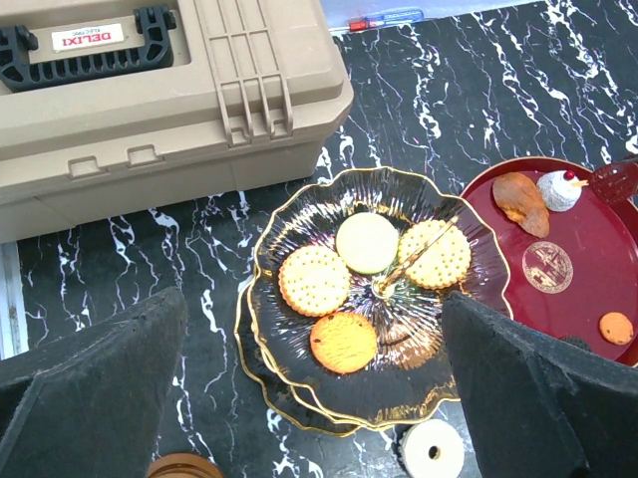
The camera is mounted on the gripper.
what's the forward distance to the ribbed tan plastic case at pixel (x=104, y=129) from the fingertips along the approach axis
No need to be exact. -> About 21 cm, forward only.
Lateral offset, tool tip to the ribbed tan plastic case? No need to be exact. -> Roughly 17 cm left for the ribbed tan plastic case.
